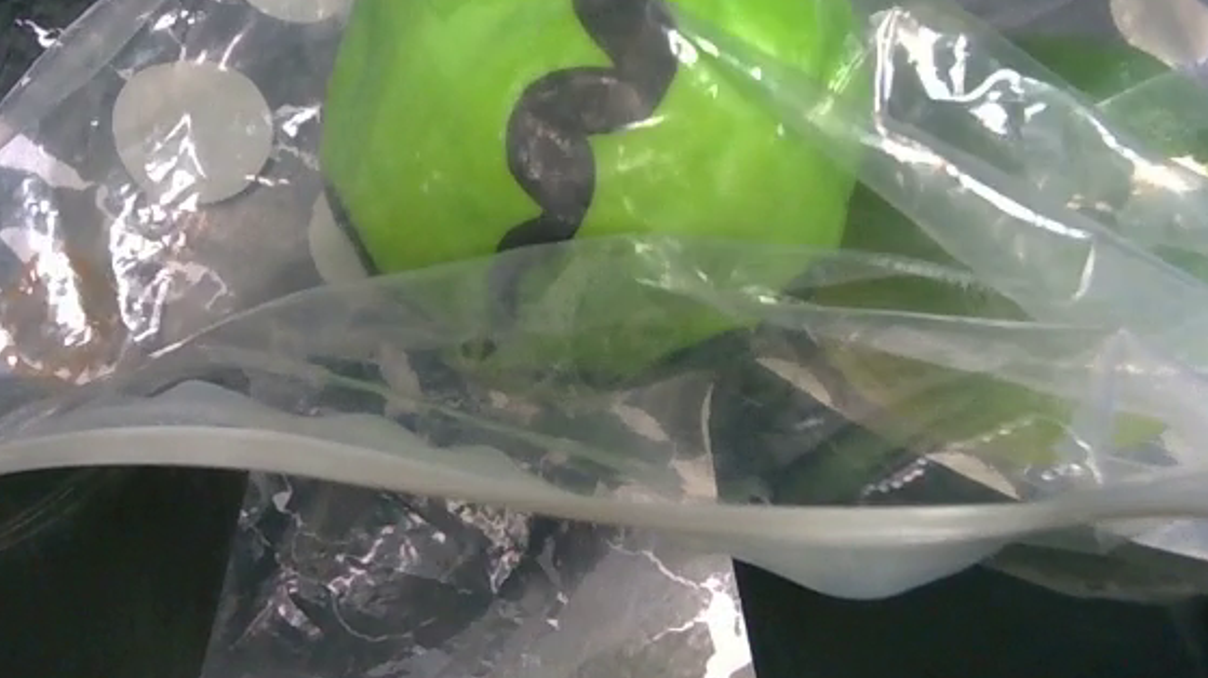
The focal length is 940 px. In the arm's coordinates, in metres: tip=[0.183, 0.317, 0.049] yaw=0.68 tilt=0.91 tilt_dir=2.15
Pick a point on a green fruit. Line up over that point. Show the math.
Green fruit: pixel (543, 119)
Going straight down, the gripper lands at: (425, 350)
Offset right in the image ≈ 0.009 m
Offset up in the image ≈ 0.032 m
Image right, in the arm's axes = (cos(yaw), sin(yaw)) = (cos(0.68), sin(0.68)) = (0.778, 0.629)
Image up, in the arm's axes = (-sin(yaw), cos(yaw)) = (-0.629, 0.778)
Move = offset right × image right + offset up × image up = 0.009 × (0.778, 0.629) + 0.032 × (-0.629, 0.778) = (-0.013, 0.031) m
New position = tip + move = (0.183, 0.317) + (-0.013, 0.031) = (0.170, 0.348) m
Length of the move = √((-0.013)² + 0.031²) = 0.034 m
Lined up before the move (within 0.02 m)? 0.034 ≥ 0.02, so no
